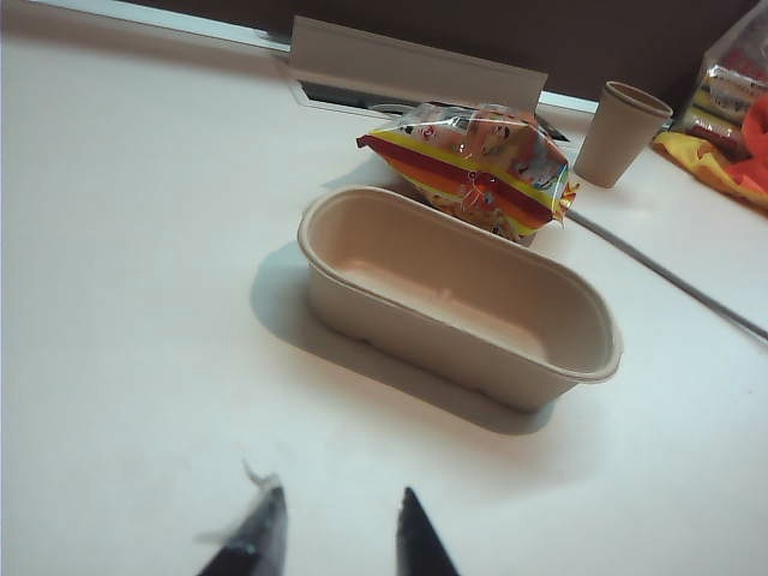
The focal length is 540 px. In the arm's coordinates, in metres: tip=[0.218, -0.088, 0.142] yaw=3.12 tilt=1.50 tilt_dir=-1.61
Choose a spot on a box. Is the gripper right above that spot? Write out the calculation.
Box: at (397, 330)
Spot straight below the gripper: below the image
Gap right in the image ~ 0.032 m
Gap up in the image ~ 0.170 m
Image right, in the arm's axes = (cos(yaw), sin(yaw)) = (cos(3.12), sin(3.12)) = (-1.000, 0.022)
Image up, in the arm's axes = (-sin(yaw), cos(yaw)) = (-0.022, -1.000)
Move = gap right * image right + gap up * image up = 0.032 * (-1.000, 0.022) + 0.170 * (-0.022, -1.000) = (-0.036, -0.169) m
Goal = tip + move = (0.218, -0.088) + (-0.036, -0.169) = (0.182, -0.257) m
Distance to move = sqrt((-0.036)**2 + (-0.169)**2) = 0.173 m
Lined up (within 0.02 m)? 0.173 >= 0.02, so no
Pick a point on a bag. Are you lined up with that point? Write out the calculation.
Bag: at (473, 168)
Spot straight below the gripper: below the image
Gap right in the image ~ 0.080 m
Gap up in the image ~ 0.339 m
Image right, in the arm's axes = (cos(yaw), sin(yaw)) = (cos(3.12), sin(3.12)) = (-1.000, 0.022)
Image up, in the arm's axes = (-sin(yaw), cos(yaw)) = (-0.022, -1.000)
Move = gap right * image right + gap up * image up = 0.080 * (-1.000, 0.022) + 0.339 * (-0.022, -1.000) = (-0.087, -0.337) m
Goal = tip + move = (0.218, -0.088) + (-0.087, -0.337) = (0.131, -0.425) m
Distance to move = sqrt((-0.087)**2 + (-0.337)**2) = 0.348 m
Lined up (within 0.02 m)? 0.348 >= 0.02, so no
